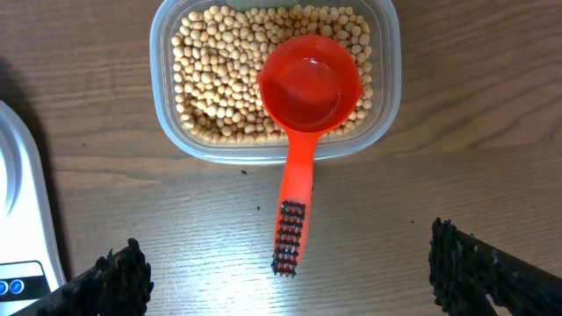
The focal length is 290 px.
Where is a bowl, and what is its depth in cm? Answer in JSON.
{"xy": [336, 146], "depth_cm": 19.7}
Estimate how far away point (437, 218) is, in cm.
26.5
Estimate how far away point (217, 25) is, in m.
0.195
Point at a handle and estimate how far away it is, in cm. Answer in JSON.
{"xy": [295, 193], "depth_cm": 18.5}
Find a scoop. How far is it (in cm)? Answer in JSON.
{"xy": [311, 90], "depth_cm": 19.3}
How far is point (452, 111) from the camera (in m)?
0.256
